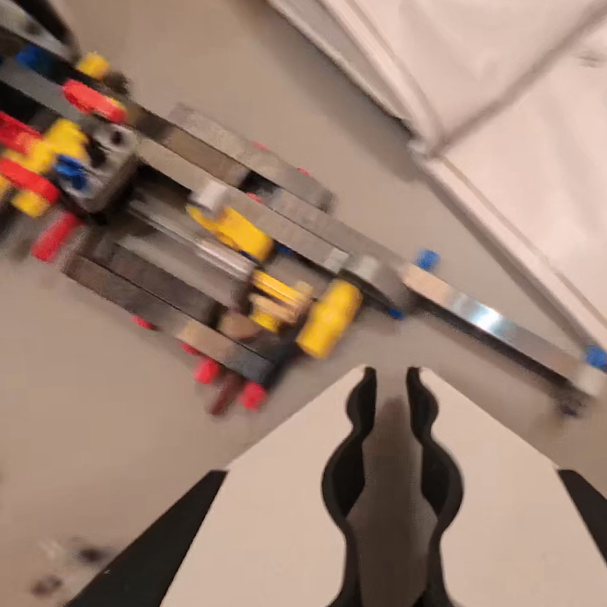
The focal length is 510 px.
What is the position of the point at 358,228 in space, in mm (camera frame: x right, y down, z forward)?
(20, -22, 178)

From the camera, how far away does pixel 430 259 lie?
16.7 centimetres

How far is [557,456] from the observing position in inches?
5.81

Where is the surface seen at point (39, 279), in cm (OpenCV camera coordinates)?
(-7.7, -0.4, 18.1)

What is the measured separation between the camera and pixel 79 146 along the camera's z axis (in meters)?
0.169

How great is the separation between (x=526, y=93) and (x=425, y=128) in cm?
4.3

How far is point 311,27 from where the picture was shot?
191 mm

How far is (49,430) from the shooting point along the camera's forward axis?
0.544 feet

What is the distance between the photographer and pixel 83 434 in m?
0.165

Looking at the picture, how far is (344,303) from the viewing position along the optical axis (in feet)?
0.526

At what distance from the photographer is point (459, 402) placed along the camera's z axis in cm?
10.9

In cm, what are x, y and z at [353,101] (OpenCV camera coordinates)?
(2.0, -6.4, 19.2)

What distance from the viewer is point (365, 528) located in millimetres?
147
